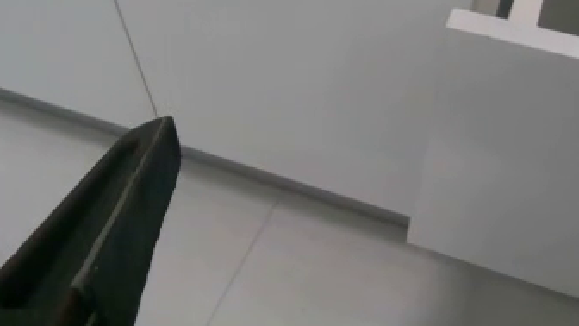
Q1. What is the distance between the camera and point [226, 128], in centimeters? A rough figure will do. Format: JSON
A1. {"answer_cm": 73}

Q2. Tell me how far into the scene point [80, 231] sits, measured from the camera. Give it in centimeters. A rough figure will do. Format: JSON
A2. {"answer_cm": 9}

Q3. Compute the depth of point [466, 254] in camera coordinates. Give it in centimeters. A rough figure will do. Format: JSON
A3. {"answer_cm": 43}

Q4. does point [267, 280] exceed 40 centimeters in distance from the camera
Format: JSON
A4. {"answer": true}

